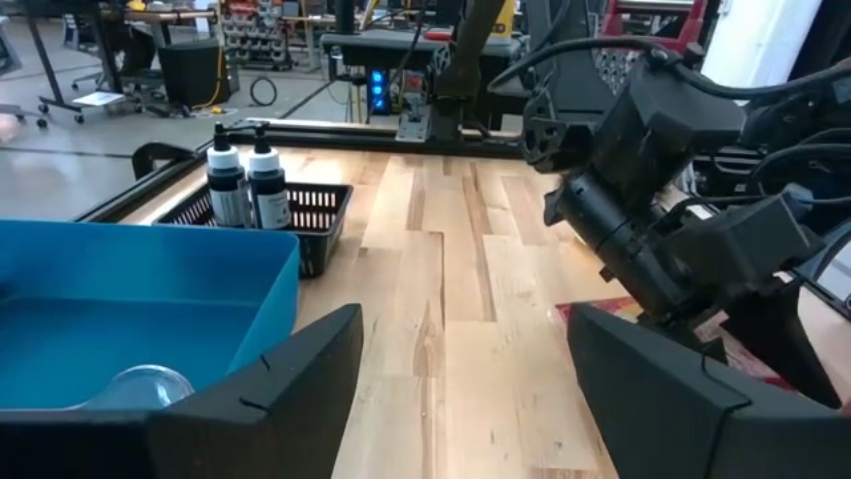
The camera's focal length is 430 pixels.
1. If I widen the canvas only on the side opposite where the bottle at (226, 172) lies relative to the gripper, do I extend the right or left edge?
Right.
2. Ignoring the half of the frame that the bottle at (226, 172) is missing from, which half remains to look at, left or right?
Left.
